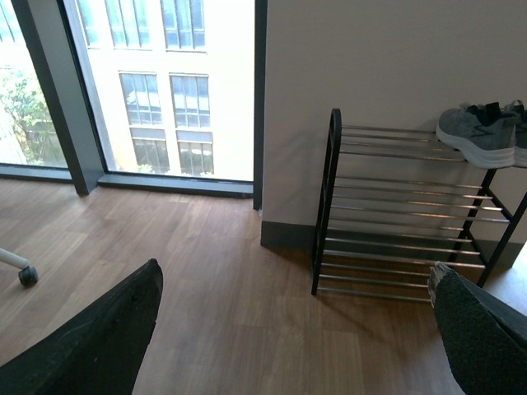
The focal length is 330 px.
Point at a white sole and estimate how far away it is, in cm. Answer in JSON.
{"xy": [496, 158], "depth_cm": 62.3}
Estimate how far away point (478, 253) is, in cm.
94.8
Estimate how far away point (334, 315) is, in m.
0.894
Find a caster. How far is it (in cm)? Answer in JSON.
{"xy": [28, 276], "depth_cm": 100.4}
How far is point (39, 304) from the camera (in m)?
0.942
